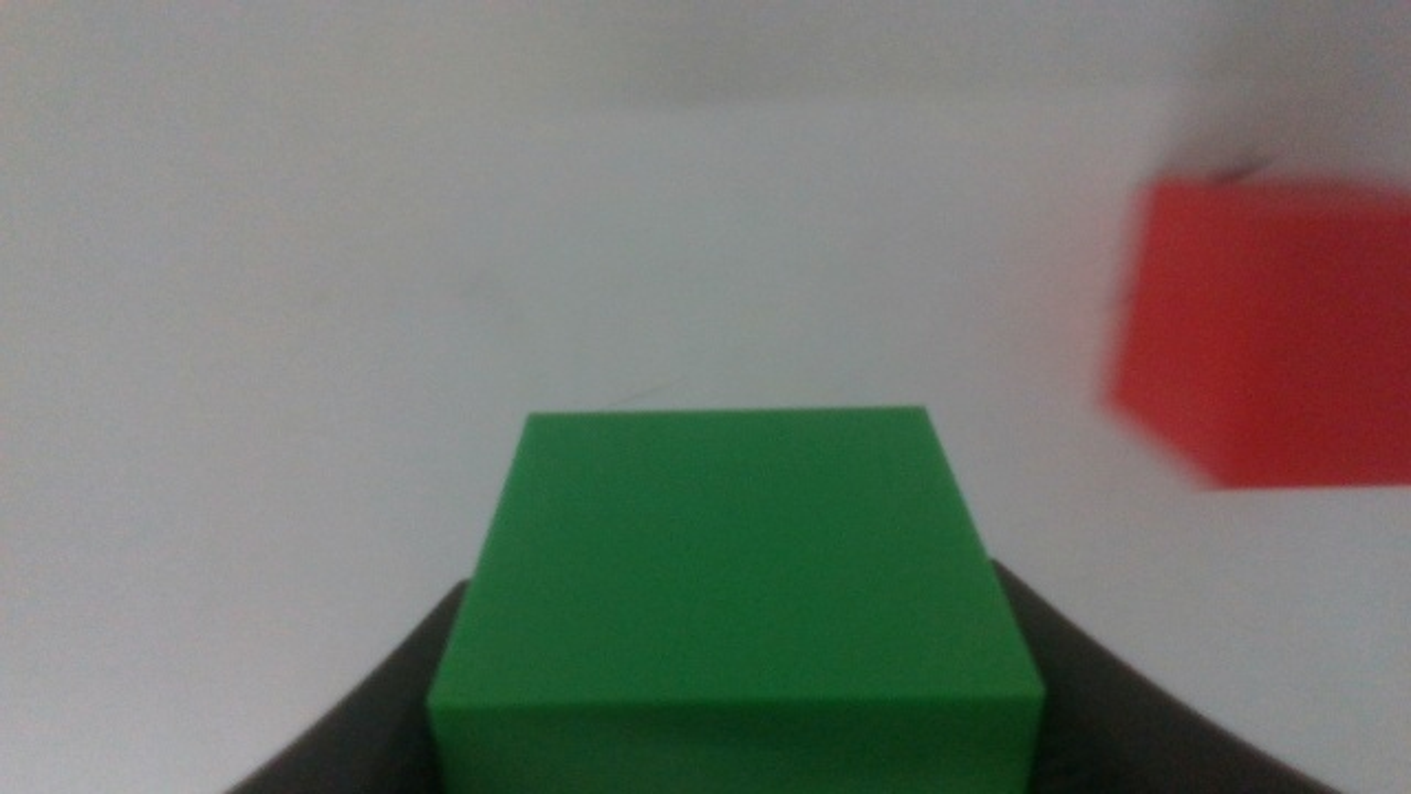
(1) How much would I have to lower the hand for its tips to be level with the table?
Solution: To bring its tips level with the table, the hand must descend 10.4 cm.
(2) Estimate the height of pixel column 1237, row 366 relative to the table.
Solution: Pixel column 1237, row 366 is 4.7 cm above the table.
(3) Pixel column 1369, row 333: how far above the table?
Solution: Relative to the table, the height of pixel column 1369, row 333 is 5.0 cm.
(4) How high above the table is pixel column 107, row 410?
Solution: Measured up from the table, pixel column 107, row 410 is at 0.0 cm.
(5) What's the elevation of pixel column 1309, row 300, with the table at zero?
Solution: Relative to the table, the height of pixel column 1309, row 300 is 4.9 cm.
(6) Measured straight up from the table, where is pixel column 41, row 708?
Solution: Measured up from the table, pixel column 41, row 708 is at 0.0 cm.
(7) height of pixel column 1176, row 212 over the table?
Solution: Measured up from the table, pixel column 1176, row 212 is at 1.8 cm.
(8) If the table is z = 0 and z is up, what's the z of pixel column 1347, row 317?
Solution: Relative to the table, the height of pixel column 1347, row 317 is 5.0 cm.
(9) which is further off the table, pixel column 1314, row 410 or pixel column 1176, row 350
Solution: Of pixel column 1314, row 410 and pixel column 1176, row 350, pixel column 1314, row 410 is higher.
